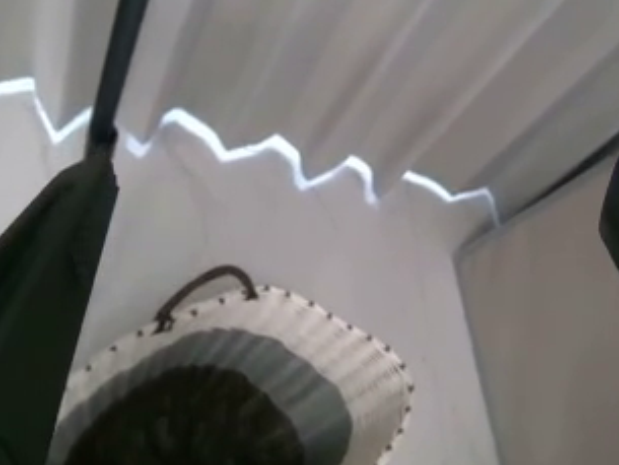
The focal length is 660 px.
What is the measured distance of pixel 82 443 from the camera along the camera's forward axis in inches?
42.77

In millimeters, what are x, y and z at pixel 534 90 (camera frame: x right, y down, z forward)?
(478, -302, 1376)

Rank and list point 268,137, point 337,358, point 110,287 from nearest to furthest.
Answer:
point 337,358, point 110,287, point 268,137

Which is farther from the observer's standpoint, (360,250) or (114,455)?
(360,250)

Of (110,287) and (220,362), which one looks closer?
(220,362)

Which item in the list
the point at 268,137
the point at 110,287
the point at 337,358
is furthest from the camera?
the point at 268,137

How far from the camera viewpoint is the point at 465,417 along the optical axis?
146.1 centimetres

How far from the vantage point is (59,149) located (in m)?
1.364

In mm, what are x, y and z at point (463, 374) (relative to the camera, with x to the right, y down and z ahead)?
(351, 322, 1515)

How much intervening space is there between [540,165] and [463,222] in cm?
24.1

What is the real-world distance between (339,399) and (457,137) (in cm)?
73.8

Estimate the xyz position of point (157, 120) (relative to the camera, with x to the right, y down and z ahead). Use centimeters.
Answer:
(-32.8, -24.2, 140.8)

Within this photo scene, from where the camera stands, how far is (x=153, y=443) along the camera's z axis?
117.2cm

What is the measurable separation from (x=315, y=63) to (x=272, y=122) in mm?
219

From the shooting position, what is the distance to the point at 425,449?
1.388 m

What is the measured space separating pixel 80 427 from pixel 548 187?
1.202m

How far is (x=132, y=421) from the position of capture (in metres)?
1.159

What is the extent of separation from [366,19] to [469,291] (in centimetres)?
73.4

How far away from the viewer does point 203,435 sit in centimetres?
120.9

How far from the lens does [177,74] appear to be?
4.260ft

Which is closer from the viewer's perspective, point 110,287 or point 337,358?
point 337,358

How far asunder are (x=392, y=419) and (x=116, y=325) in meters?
0.595

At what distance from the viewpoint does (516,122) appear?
148.3 centimetres
